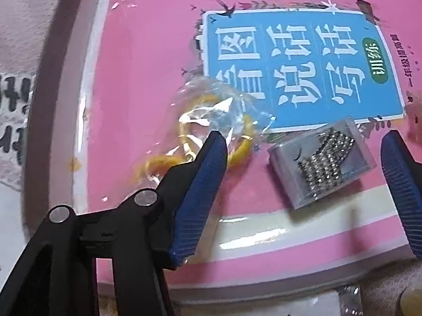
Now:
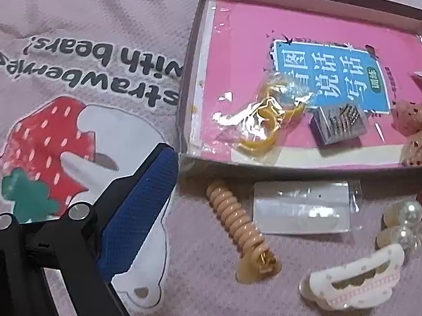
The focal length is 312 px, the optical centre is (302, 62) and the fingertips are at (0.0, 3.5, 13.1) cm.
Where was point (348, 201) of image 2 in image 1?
out of view
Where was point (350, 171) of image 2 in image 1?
[342, 262]
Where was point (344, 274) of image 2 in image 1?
out of view
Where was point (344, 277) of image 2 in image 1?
out of view
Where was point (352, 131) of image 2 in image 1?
[343, 173]
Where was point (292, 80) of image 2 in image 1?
[229, 91]
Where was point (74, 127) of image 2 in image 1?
out of view
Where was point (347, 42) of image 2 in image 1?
[327, 0]
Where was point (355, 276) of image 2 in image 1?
out of view
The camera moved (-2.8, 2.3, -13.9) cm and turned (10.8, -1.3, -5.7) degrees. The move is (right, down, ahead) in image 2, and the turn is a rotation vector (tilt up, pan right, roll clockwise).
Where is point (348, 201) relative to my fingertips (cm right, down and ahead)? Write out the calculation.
Same point in image 1: out of view, so can't triangulate
Estimated depth ≈ 21.4 cm
Right of the camera ≈ 3.5 cm
Down from the camera ≈ 10.3 cm
Offset = (right, down, depth) − fingertips = (3.5, 10.3, 21.4) − (0.0, 3.5, 13.1) = (3.5, 6.8, 8.3) cm
Would the fingertips close on that exact spot? no
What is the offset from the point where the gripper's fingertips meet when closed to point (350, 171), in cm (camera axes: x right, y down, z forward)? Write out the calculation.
Same point in image 1: (342, 262)
Lens distortion: too large to triangulate
Estimated depth ≈ 22.0 cm
Right of the camera ≈ 3.6 cm
Down from the camera ≈ 8.1 cm
Offset = (right, down, depth) − fingertips = (3.6, 8.1, 22.0) − (0.0, 3.5, 13.1) = (3.6, 4.6, 8.9) cm
Would the fingertips close on that exact spot? no
